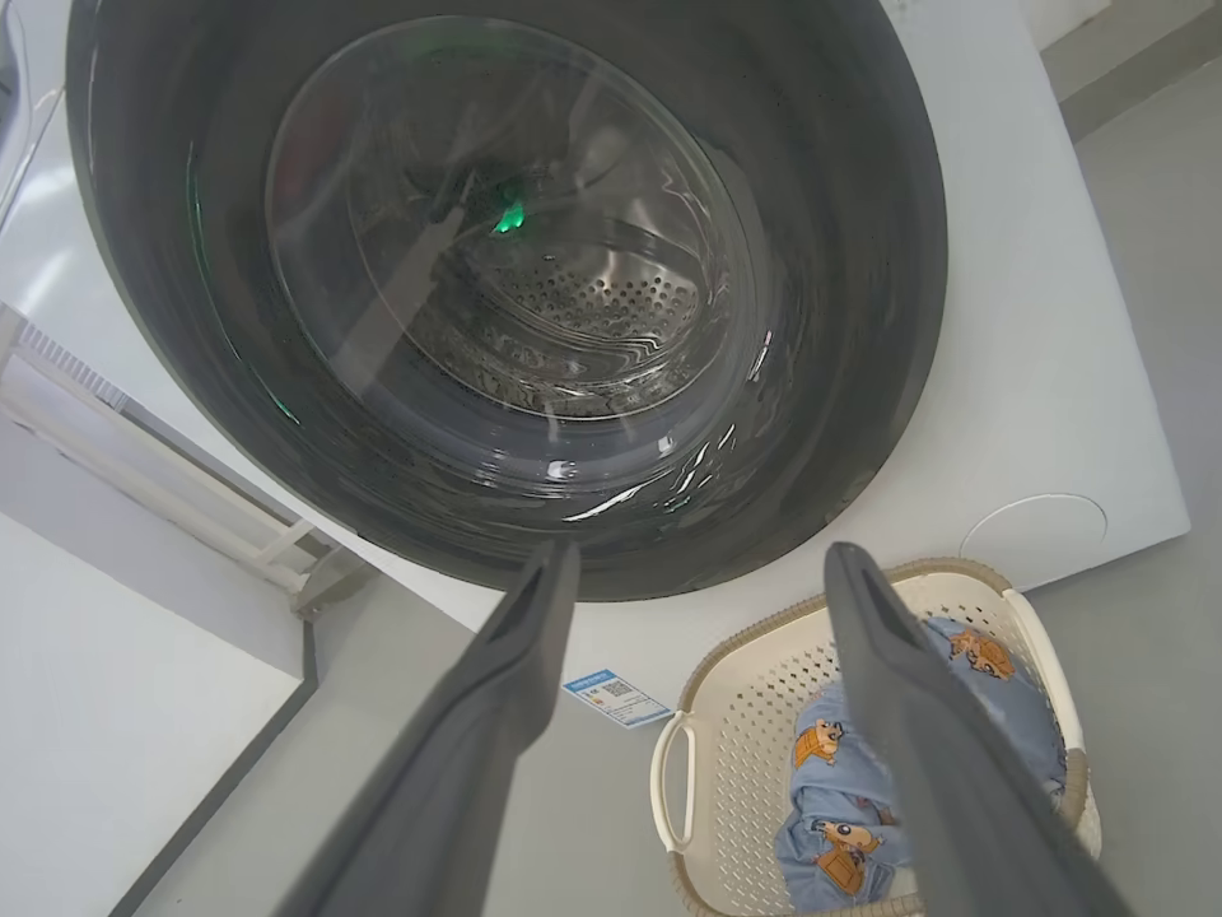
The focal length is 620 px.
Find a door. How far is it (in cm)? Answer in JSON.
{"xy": [886, 255], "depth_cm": 30.6}
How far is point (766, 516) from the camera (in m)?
0.435
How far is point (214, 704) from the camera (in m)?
1.507
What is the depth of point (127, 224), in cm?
33.6
